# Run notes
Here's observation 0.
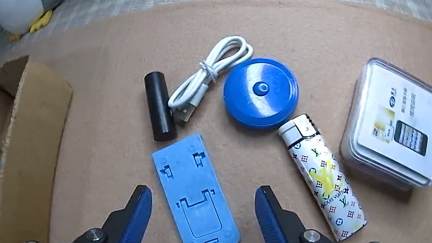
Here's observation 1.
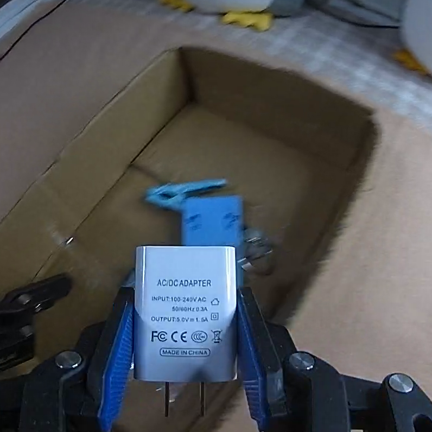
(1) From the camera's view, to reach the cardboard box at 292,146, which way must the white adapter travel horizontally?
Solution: right
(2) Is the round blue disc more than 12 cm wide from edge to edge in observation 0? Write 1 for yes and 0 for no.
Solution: 0
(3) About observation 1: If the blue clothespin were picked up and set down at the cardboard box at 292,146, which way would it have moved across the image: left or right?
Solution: right
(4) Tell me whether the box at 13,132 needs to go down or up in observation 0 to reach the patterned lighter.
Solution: down
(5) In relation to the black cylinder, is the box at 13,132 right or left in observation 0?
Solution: left
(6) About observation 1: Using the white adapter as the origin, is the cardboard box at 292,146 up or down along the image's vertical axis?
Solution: up
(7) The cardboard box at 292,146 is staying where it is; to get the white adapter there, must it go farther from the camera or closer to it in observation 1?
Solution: farther
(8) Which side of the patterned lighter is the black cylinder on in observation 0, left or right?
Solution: left
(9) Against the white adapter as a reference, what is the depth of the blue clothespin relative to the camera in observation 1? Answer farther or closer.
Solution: farther
